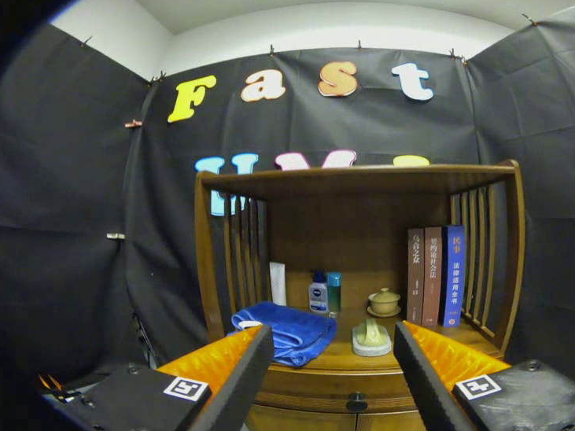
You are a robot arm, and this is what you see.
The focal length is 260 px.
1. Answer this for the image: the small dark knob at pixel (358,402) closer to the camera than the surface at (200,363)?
No.
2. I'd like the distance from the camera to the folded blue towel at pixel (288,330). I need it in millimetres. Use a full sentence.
The folded blue towel at pixel (288,330) has a depth from the camera of 441 millimetres.
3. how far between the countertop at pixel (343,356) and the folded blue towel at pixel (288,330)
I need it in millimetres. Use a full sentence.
The straight-line distance between the countertop at pixel (343,356) and the folded blue towel at pixel (288,330) is 120 millimetres.
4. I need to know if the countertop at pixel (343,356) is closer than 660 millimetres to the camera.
Yes.
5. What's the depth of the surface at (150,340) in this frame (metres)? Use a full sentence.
The estimated depth of the surface at (150,340) from the camera is 1.175 metres.
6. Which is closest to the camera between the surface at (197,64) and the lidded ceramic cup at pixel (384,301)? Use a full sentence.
Checking the surface at (197,64) against the lidded ceramic cup at pixel (384,301), the one with less depth is the lidded ceramic cup at pixel (384,301).
